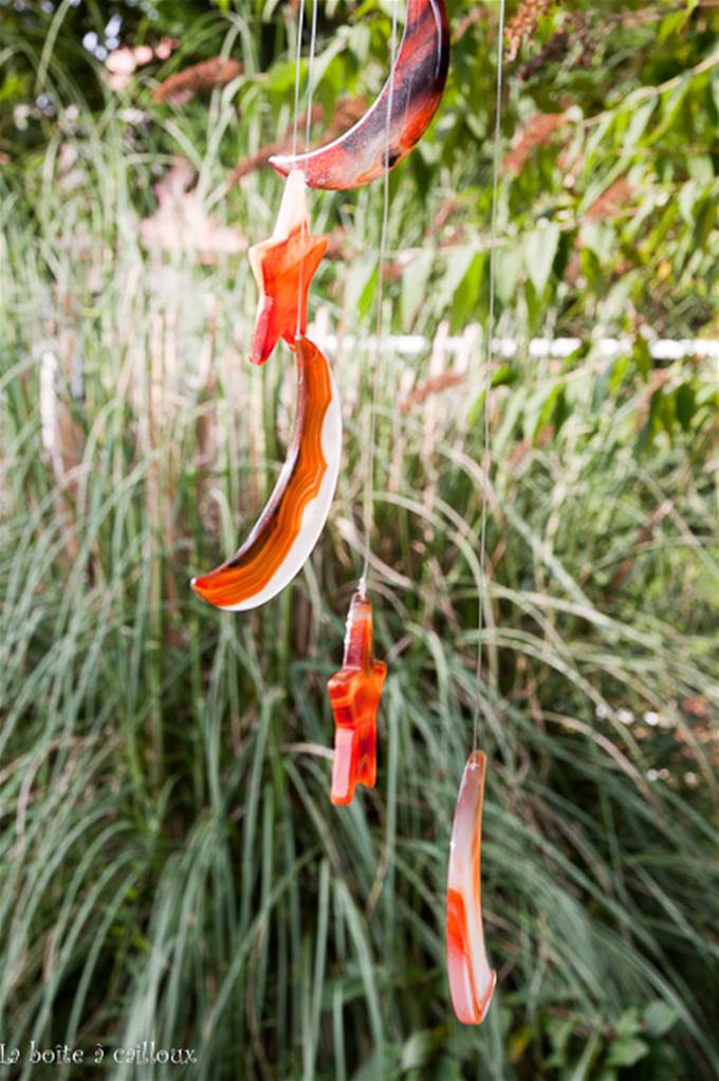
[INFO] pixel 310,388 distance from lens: 0.43 m
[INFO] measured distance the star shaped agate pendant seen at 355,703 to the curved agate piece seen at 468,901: 0.05 m
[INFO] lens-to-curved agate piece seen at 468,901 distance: 0.44 m
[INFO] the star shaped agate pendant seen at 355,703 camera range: 0.44 m
